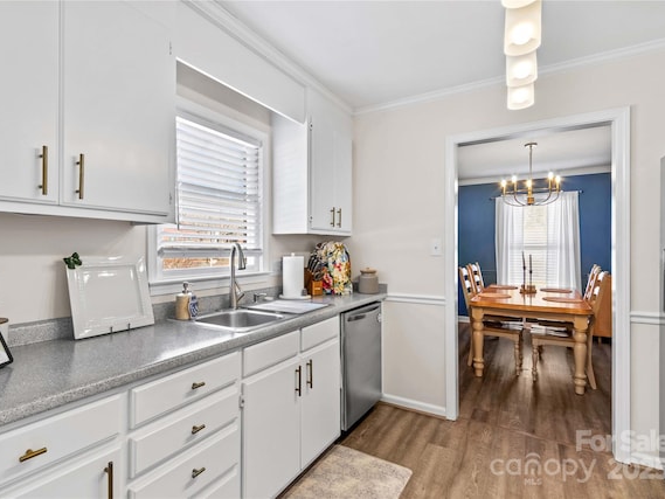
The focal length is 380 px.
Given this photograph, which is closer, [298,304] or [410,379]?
[298,304]

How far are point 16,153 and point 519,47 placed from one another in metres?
1.88

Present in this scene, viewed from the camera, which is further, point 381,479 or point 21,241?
point 381,479

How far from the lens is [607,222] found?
216 inches

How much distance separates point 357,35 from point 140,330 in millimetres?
1894

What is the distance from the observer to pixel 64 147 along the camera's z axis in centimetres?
124

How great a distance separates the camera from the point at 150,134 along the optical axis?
1525 mm

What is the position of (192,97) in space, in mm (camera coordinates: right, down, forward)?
(-772, -834, 2040)

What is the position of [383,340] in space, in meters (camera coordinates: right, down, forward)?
(0.41, 0.73, 3.04)

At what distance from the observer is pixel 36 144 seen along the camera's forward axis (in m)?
1.17

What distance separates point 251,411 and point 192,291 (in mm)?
761

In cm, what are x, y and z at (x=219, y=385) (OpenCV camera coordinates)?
(-44, 53, 146)

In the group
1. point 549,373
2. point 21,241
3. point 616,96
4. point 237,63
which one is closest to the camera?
point 21,241

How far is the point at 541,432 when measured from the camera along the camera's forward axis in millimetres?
2575

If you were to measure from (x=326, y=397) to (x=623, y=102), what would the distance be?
98.8 inches

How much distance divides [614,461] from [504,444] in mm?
599

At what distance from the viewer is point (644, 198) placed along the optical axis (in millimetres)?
2238

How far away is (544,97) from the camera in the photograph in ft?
8.31

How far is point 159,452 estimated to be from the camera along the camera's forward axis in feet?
4.01

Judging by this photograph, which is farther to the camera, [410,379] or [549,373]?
[549,373]

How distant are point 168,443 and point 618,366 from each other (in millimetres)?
2479

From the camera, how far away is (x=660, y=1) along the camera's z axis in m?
1.86

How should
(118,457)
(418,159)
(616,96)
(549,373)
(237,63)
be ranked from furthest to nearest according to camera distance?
(549,373) → (418,159) → (616,96) → (237,63) → (118,457)
